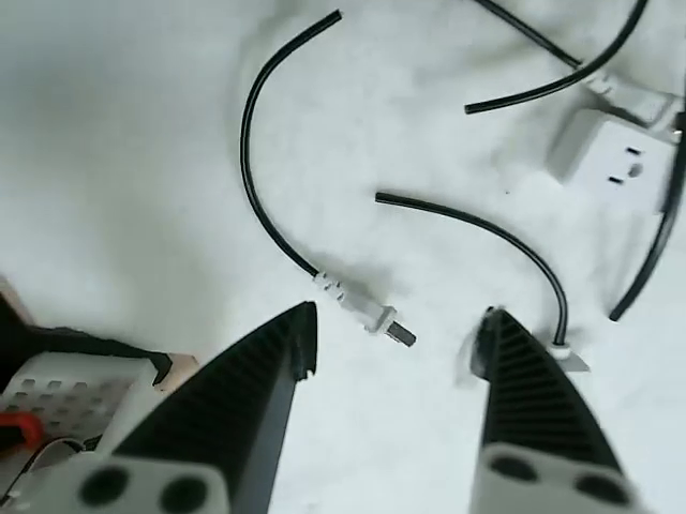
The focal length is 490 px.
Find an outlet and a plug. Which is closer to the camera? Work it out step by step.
Outlet: at (606, 155), depth ≈ 18.5 cm
Plug: at (377, 318), depth ≈ 22.3 cm
Comparison: 18.5 < 22.3
Closer: outlet
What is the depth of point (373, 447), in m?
0.254
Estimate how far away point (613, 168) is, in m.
0.187
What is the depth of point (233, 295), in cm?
21.8
